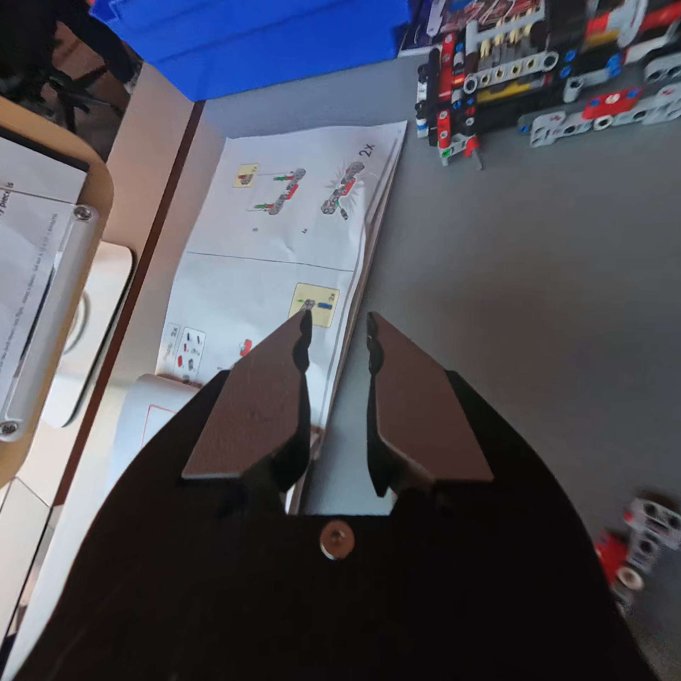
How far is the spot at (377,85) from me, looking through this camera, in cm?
25.2
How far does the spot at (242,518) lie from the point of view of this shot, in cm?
5.3
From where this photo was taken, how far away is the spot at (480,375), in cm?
17.7
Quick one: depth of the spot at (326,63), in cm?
26.7
